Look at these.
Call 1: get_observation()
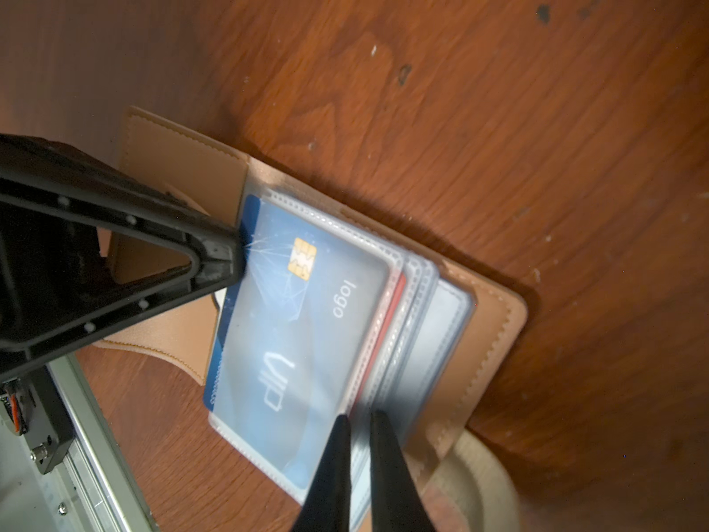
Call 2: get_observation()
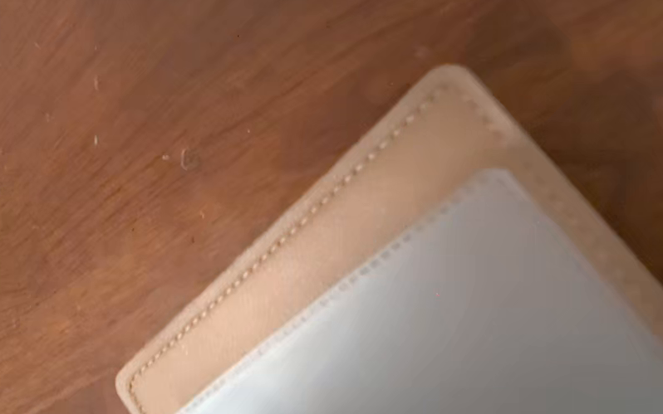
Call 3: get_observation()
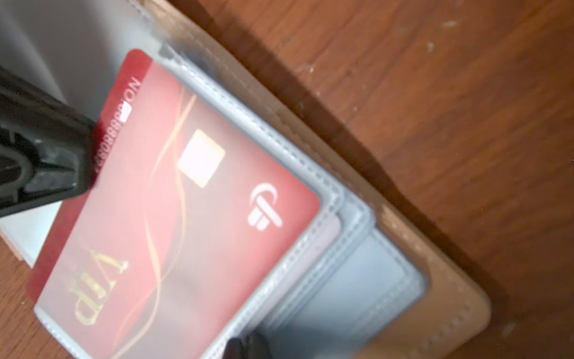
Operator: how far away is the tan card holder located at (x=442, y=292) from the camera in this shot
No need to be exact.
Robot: Roughly 83 mm.
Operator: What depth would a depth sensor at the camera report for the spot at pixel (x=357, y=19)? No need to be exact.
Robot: The spot at pixel (x=357, y=19) sits about 79 mm away.
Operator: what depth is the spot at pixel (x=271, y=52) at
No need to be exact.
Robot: 87 mm, roughly.
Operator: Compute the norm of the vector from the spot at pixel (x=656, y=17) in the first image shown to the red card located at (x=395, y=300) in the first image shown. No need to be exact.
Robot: About 82 mm.
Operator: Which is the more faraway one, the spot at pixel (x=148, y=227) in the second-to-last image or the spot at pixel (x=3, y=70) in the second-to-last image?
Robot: The spot at pixel (x=3, y=70) in the second-to-last image, by depth.
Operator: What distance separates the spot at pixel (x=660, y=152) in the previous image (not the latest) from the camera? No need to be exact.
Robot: Looks like 102 mm.
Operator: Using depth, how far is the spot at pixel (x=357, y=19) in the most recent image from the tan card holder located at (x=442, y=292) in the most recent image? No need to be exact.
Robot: About 56 mm.
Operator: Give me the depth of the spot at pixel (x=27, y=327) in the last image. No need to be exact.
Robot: 150 mm.
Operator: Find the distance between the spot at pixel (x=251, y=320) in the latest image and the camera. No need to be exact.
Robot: The camera is 94 mm from the spot at pixel (x=251, y=320) in the latest image.
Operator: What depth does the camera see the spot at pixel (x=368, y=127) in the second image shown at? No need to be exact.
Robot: 123 mm or so.
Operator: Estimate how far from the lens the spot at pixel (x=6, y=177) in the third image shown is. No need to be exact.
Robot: It's about 92 mm away.
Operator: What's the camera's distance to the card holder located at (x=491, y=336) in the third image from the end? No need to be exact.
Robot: Roughly 81 mm from the viewpoint.
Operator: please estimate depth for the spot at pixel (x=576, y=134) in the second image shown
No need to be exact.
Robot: 107 mm or so.
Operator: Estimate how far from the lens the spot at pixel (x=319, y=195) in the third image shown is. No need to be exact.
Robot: It's roughly 81 mm from the lens.
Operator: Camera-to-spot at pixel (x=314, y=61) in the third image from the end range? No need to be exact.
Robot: I'd estimate 96 mm.
